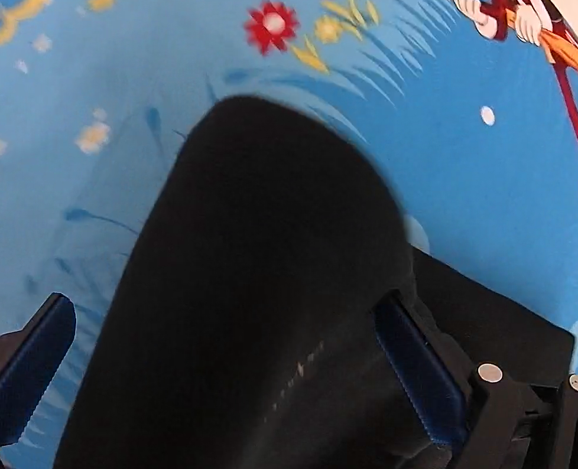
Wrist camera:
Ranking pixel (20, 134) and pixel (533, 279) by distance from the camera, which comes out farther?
Pixel (533, 279).
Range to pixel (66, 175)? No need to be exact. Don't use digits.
One hundred eighty-three millimetres.
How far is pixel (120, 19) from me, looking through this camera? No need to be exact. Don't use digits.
One hundred eighty-nine millimetres.
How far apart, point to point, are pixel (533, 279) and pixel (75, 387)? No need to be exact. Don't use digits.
Three hundred twenty-one millimetres.
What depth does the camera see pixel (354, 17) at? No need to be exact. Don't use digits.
Two hundred four millimetres.
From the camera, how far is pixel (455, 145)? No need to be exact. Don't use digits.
Two hundred thirteen millimetres.
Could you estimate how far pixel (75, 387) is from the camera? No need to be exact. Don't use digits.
One hundred eighty-six millimetres.
